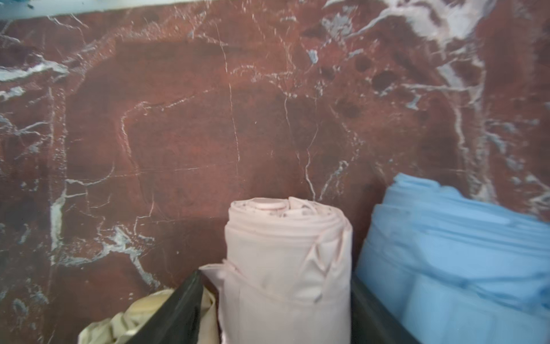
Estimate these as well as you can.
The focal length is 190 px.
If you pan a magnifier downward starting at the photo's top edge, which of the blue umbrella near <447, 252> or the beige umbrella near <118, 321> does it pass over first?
The blue umbrella
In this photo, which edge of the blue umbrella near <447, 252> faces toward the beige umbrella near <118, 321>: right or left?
Left
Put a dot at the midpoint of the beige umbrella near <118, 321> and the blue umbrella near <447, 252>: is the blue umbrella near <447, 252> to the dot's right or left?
Right
